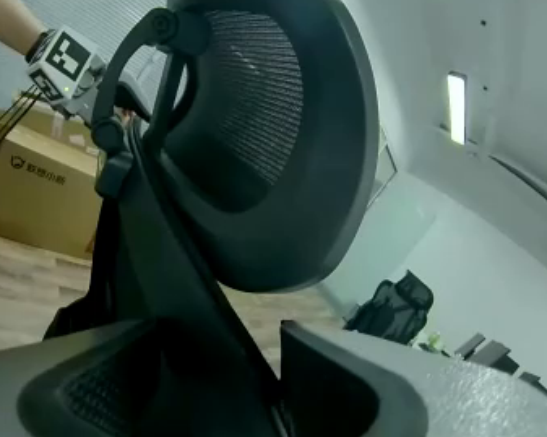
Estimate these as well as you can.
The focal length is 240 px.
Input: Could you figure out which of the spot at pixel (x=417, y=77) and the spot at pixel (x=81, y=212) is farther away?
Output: the spot at pixel (x=417, y=77)
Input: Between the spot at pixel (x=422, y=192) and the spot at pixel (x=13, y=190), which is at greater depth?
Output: the spot at pixel (x=422, y=192)
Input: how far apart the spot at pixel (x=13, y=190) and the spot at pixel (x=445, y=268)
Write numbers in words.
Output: four hundred nineteen centimetres
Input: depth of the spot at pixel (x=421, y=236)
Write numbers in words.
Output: three hundred twenty-nine centimetres
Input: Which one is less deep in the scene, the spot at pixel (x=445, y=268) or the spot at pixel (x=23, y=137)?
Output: the spot at pixel (x=23, y=137)
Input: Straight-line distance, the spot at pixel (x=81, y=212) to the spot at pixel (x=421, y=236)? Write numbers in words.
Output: three hundred seventy-eight centimetres
